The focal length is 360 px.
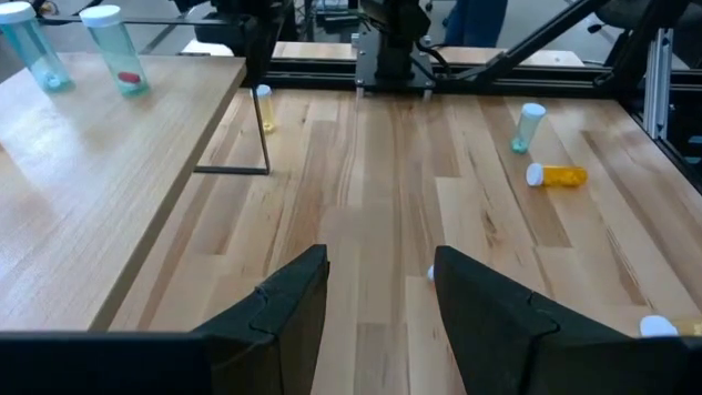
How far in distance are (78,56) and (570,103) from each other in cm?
63.9

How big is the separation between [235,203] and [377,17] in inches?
12.57

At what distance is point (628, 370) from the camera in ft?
0.138

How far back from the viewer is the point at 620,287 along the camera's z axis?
328mm

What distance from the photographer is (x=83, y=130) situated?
0.824ft

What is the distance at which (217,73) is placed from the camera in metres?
0.312

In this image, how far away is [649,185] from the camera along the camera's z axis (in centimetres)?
42.5

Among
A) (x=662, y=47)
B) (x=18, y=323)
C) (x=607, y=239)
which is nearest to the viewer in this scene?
(x=18, y=323)

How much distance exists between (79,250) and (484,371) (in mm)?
194

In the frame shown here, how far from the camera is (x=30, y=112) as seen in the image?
269 mm

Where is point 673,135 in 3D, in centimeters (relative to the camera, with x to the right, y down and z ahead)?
(53.7, -10.2, 58.6)

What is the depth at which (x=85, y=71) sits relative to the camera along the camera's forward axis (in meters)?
0.314

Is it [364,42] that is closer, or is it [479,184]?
[479,184]

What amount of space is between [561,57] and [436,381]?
2.117ft

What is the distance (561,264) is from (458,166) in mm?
163

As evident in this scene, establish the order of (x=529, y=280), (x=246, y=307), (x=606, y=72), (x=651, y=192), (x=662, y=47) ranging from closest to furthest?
(x=246, y=307) < (x=529, y=280) < (x=651, y=192) < (x=662, y=47) < (x=606, y=72)

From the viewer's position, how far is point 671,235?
371 mm

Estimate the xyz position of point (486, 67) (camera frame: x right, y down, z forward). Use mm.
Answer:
(208, -200, 550)

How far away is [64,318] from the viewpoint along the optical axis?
0.503ft

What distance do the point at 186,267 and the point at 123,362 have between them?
0.343m

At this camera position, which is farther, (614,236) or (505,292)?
(614,236)

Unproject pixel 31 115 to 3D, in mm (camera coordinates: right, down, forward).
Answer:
(-235, -60, 265)

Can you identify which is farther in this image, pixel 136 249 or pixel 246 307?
pixel 136 249
